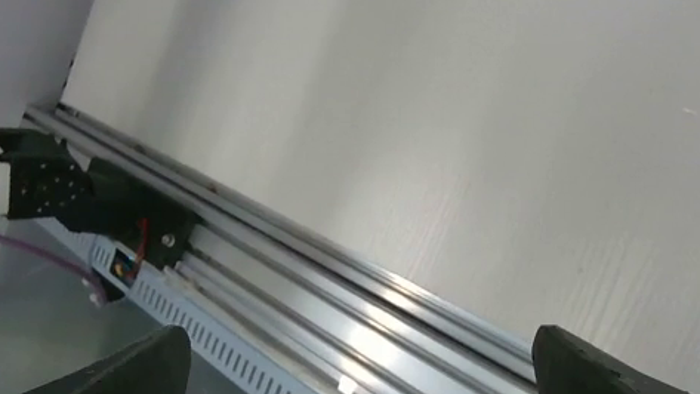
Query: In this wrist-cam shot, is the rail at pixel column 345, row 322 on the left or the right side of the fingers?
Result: Going by the photo, left.
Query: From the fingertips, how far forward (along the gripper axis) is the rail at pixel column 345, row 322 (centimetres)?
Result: The rail at pixel column 345, row 322: 17.8cm.
